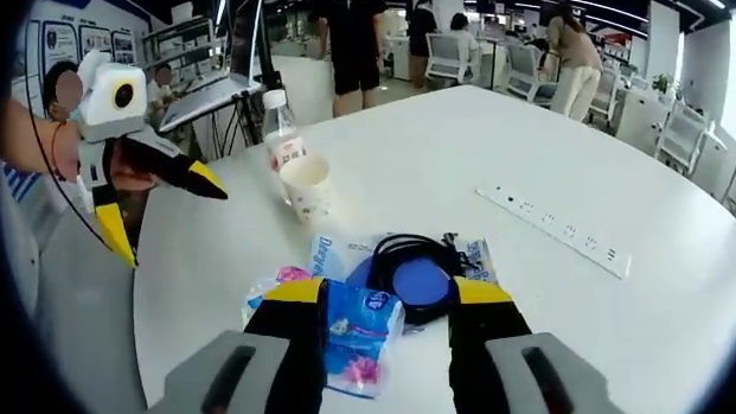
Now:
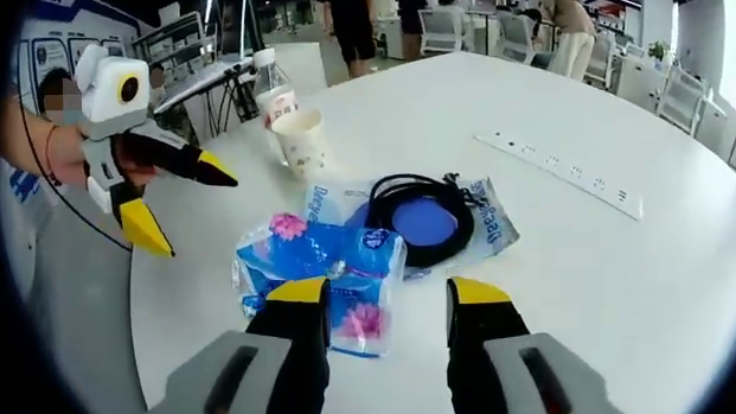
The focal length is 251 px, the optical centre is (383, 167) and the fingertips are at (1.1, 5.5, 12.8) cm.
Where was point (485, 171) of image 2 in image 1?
[482, 230]
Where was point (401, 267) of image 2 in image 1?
[398, 326]
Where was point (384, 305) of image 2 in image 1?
[383, 362]
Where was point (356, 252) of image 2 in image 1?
[358, 311]
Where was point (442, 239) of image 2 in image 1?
[437, 298]
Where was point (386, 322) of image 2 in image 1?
[384, 373]
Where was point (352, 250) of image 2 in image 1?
[355, 310]
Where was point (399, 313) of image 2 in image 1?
[397, 367]
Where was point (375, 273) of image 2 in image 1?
[374, 331]
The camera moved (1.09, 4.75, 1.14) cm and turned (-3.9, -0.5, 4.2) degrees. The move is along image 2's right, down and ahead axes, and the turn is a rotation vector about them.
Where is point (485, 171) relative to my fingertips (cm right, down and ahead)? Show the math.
In image 1: (482, 230)
Lens distortion: too large to triangulate
Estimated depth ≈ 30.8 cm
Right of the camera ≈ 13.3 cm
Down from the camera ≈ 0.6 cm
From the fingertips = (right, down, depth) - fingertips = (13.3, 0.6, 30.8) - (1.1, 5.5, 12.8) = (12.2, -4.9, 18.0) cm
Between the fingers? no
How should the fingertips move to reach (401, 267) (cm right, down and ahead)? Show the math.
In image 1: (398, 326)
Lens distortion: too large to triangulate
Estimated depth ≈ 18.9 cm
Right of the camera ≈ 1.4 cm
Down from the camera ≈ 8.1 cm
From the fingertips = (right, down, depth) - fingertips = (1.4, 8.1, 18.9) - (1.1, 5.5, 12.8) = (0.3, 2.6, 6.1) cm
Between the fingers? no
